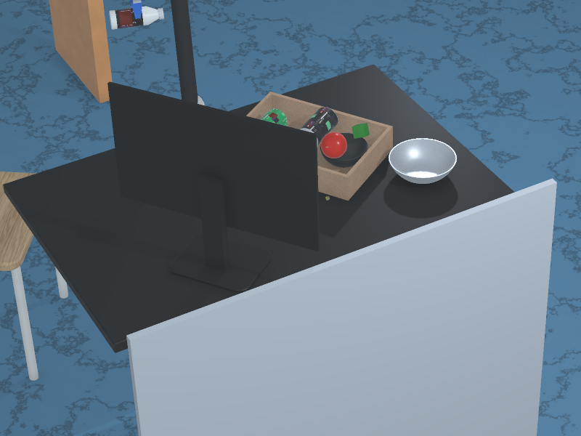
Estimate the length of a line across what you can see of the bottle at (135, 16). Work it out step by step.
True size ≈ 14.3 cm
Edges: (110, 20), (162, 13)
Size in pixels = √((162 - 110)² + (20 - 13)²) = 52 px
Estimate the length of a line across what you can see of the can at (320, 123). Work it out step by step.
True size ≈ 6.4 cm
Edges: (312, 115), (329, 132)
Size in pixels = √((329 - 312)² + (132 - 115)²) = 24 px
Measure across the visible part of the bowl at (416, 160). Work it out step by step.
True size ≈ 17.5 cm
Edges: (389, 160), (455, 160)
Size in pixels = 455 - 389 = 66 px
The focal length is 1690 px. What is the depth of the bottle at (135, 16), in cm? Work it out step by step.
Distance = focal length · true size / size in pixels = 1690 · 14.3 / 52 = 464.8 cm
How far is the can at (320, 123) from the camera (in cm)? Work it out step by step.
Distance = focal length · true size / size in pixels = 1690 · 6.4 / 24 = 450.7 cm
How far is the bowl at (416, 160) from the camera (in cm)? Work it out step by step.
Distance = focal length · true size / size in pixels = 1690 · 17.5 / 66 = 448.1 cm
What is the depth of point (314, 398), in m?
4.241
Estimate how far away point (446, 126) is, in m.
6.054
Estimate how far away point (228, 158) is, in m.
4.007
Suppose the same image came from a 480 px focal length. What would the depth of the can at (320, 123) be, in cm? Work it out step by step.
Distance = focal length · true size / size in pixels = 480 · 6.4 / 24 = 128.0 cm
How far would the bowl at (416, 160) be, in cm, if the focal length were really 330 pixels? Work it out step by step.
Distance = focal length · true size / size in pixels = 330 · 17.5 / 66 = 87.5 cm
